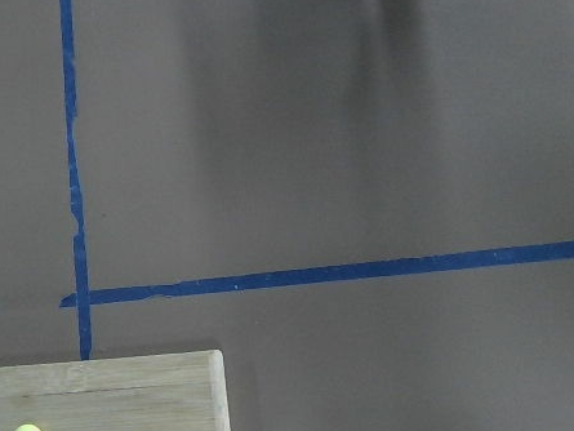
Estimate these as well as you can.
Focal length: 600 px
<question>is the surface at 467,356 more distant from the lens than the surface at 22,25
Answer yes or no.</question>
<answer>No</answer>
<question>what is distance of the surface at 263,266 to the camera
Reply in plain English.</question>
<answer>15.5 in or so.</answer>
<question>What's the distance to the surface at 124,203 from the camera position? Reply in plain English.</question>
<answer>Estimated at 16.4 in.</answer>
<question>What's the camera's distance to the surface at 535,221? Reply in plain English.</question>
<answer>Depth: 14.4 in.</answer>
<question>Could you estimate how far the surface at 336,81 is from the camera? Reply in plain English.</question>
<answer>15.5 in.</answer>
